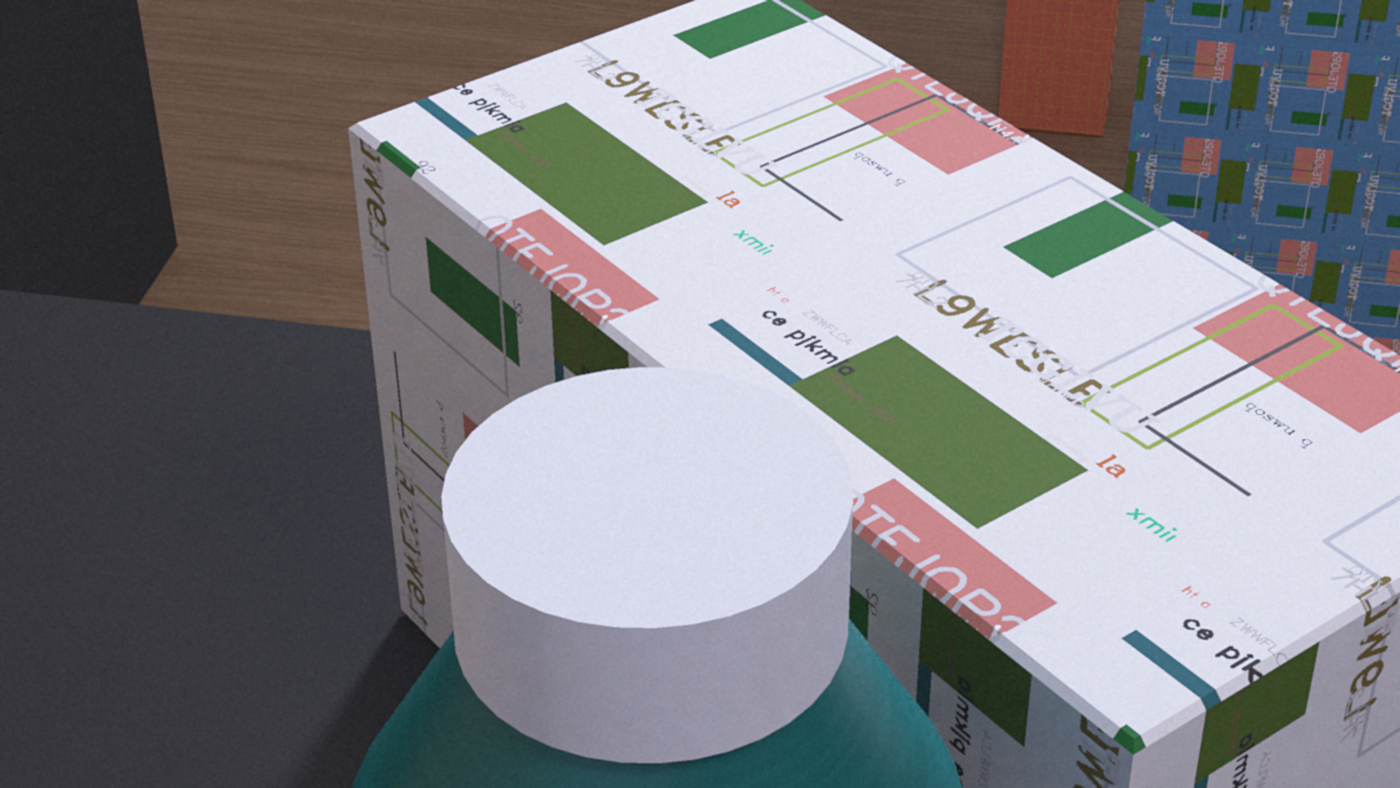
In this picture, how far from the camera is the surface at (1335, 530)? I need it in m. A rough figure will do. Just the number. 0.22
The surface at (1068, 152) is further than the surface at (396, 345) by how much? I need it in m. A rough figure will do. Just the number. 1.51
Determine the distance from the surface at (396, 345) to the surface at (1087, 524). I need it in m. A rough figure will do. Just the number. 0.10
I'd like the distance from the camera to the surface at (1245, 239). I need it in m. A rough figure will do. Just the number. 1.46
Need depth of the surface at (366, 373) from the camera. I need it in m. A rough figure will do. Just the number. 0.37
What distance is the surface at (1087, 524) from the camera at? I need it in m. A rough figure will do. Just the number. 0.22
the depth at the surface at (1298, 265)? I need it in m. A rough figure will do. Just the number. 1.46
